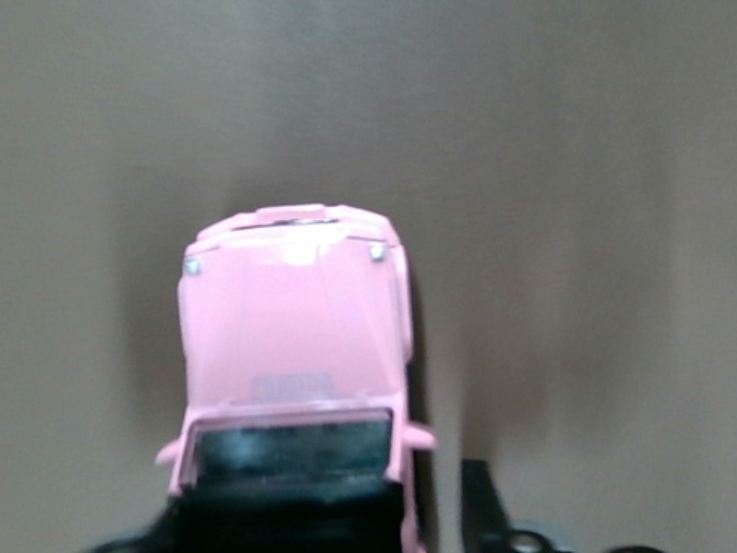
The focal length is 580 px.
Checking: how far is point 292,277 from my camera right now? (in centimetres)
12.0 centimeters.
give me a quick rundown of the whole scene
A pink toy jeep-style car sits on a plain grey-brown surface, seen from above with its hood toward the top of the image. Black parts, probably the gripper's, cover the bottom edge and hide the rear of the car. The rest of the surface in view is empty apart from soft shadows.
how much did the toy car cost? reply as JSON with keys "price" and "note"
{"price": null, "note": "can't tell the price from the photo"}
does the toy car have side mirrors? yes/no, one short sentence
Yes, a mirror sticks out on each side.
